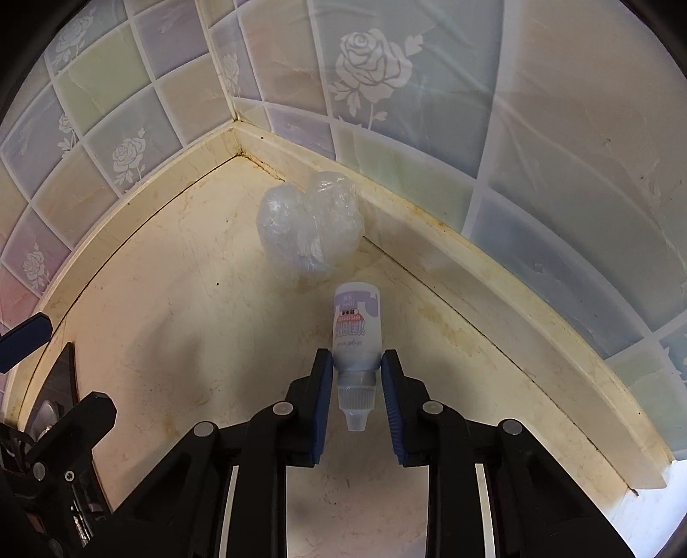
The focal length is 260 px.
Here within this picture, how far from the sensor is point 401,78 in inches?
3.85

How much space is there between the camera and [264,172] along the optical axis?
21.8 cm

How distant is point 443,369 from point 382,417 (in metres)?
0.04

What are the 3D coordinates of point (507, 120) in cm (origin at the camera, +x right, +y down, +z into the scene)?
(6.4, -7.2, 7.9)

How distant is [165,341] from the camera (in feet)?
0.49

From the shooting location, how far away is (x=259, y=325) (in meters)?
0.15

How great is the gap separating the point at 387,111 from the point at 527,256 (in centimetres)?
10.9

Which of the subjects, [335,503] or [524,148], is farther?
[335,503]

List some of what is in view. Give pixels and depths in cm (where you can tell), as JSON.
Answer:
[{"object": "cream counter", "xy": [193, 309], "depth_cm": 15.8}, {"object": "raised cream ledge", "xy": [493, 284]}, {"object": "small clear dropper bottle", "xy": [356, 338]}]

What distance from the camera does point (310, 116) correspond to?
16.7cm

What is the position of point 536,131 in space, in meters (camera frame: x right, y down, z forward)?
(0.073, -0.065, 0.072)

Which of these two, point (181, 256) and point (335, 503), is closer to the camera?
point (335, 503)

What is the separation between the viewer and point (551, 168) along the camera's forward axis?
3.08 inches

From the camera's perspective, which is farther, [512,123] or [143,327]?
[143,327]

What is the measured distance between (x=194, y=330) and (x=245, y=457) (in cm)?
12.2

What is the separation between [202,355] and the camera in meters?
0.14

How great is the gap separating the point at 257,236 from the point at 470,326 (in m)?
0.15

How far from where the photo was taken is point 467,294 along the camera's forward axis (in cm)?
13.7
